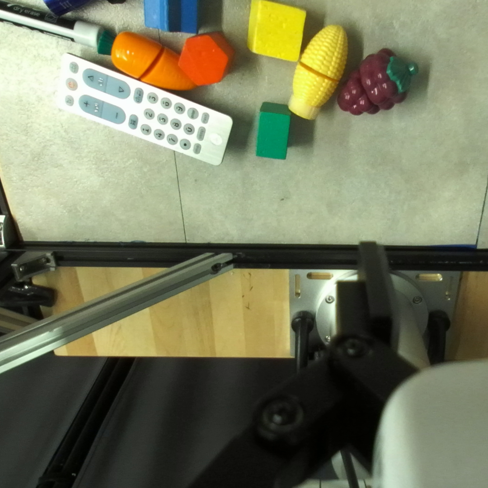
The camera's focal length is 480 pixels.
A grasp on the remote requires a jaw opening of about 1.9 inches.
